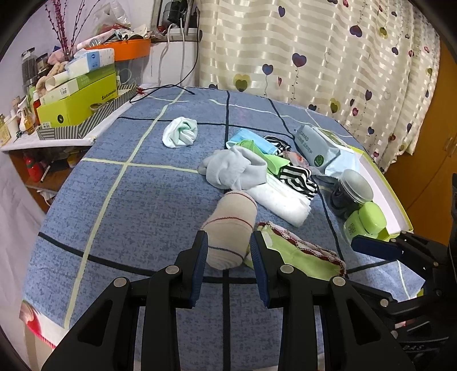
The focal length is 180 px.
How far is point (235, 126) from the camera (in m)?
0.383
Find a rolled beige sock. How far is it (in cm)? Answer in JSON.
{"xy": [231, 228], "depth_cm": 16.3}
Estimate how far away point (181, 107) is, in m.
0.419
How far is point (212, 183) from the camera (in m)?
0.241
